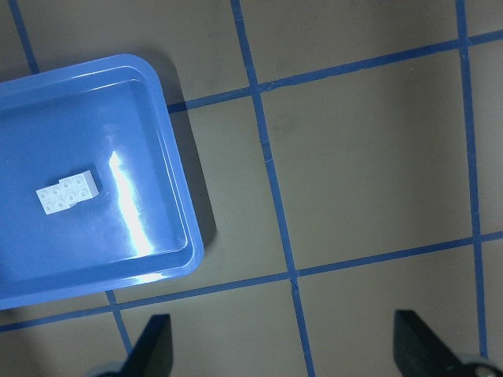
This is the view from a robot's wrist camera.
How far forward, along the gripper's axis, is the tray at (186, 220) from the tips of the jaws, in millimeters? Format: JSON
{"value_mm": 274}

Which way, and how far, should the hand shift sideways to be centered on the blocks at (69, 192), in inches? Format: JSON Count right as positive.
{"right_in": -9.2}

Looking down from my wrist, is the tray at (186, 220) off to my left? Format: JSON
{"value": true}

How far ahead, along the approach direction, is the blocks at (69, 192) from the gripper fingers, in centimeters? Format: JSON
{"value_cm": 28.1}

